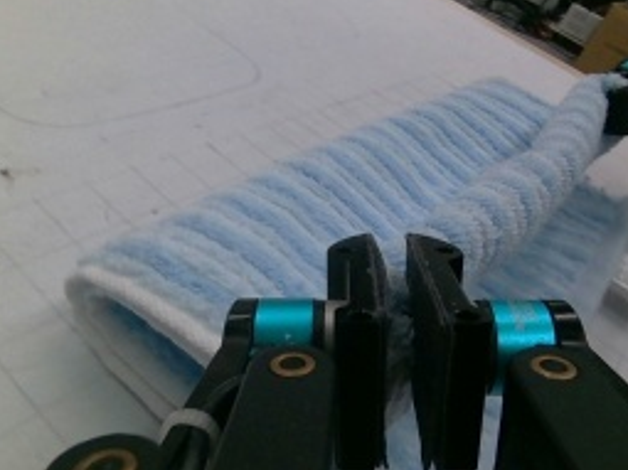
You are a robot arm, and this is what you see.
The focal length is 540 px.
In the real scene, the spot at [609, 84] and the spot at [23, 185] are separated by 0.260 metres, point to point.
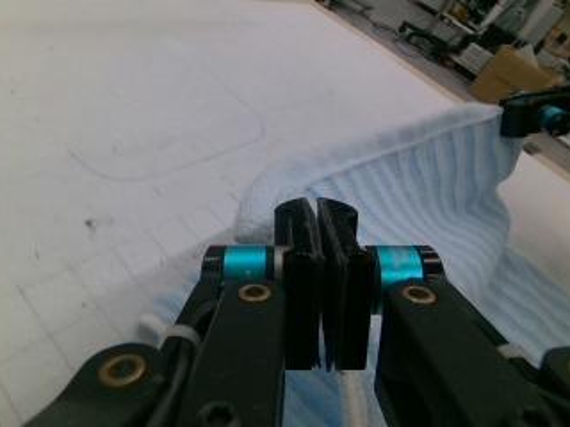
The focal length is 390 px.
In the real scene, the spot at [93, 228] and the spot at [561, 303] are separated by 0.302 metres, point to point.
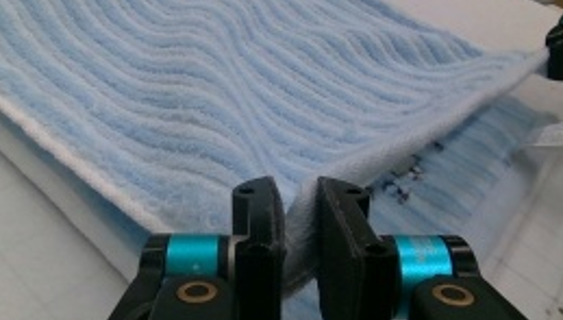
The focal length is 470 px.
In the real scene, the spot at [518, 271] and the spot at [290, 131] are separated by 0.108 metres, point to point.
